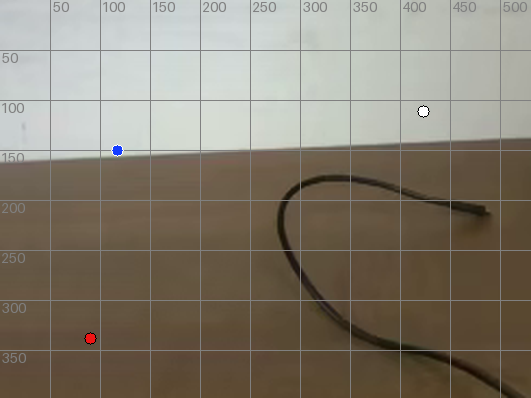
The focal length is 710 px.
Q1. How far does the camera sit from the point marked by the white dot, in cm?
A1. ~60.3cm

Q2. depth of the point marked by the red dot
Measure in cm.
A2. ~43.2cm

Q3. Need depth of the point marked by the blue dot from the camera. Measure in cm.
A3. ~68.0cm

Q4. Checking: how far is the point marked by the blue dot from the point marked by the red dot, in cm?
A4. ~27.9cm

